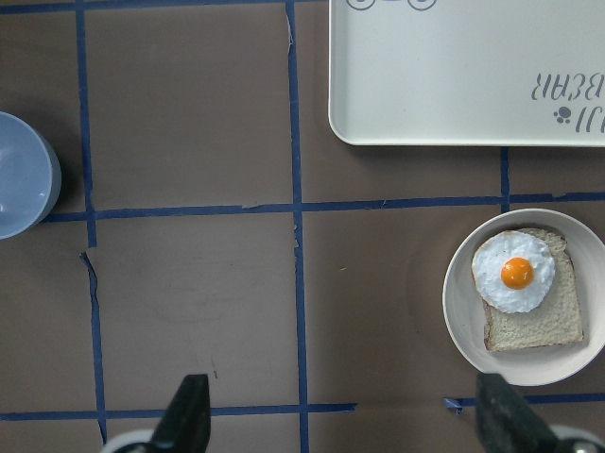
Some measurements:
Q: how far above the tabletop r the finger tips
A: The drop is 13.8 in.
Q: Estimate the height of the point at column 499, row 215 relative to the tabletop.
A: Its height is 1.0 in.
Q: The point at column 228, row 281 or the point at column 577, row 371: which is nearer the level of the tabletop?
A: It's the point at column 228, row 281.
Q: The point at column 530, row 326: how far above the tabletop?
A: Its height is 0.7 in.
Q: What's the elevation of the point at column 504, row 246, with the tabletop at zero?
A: It's 0.9 in up.
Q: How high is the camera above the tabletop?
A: It's 20.0 in up.
